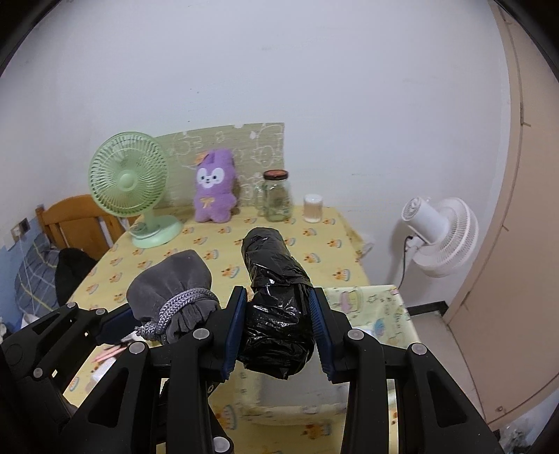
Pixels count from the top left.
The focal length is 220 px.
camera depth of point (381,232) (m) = 0.782
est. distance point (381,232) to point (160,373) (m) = 0.855
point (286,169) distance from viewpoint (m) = 0.669
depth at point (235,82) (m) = 0.515
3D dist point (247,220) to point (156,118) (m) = 0.483
